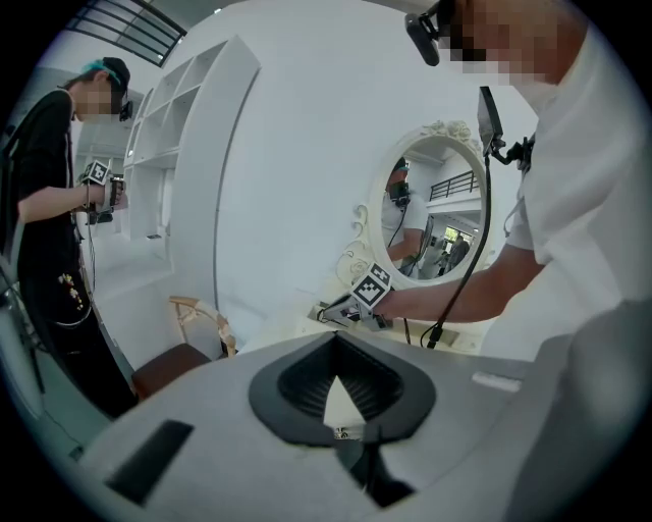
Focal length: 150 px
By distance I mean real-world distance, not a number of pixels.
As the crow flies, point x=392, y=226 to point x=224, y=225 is 84.7 centimeters.
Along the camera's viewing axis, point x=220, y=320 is 52.9 centimeters out.
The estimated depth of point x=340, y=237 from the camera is 61.8 centimeters.
